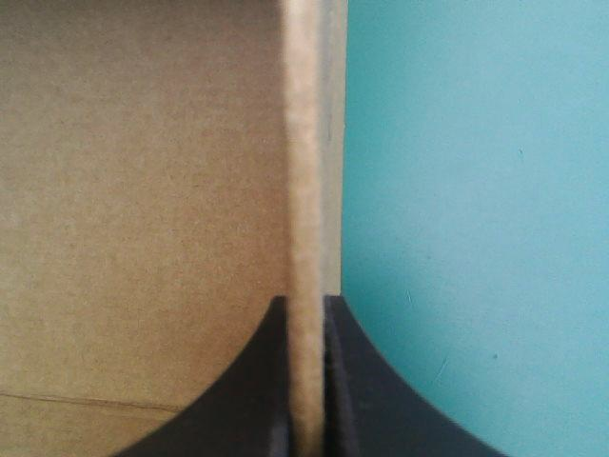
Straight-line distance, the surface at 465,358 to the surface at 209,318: 261 mm.
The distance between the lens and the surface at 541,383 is 348 mm.
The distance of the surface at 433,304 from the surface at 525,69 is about 228 mm.
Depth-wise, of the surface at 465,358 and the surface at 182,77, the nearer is the surface at 182,77.
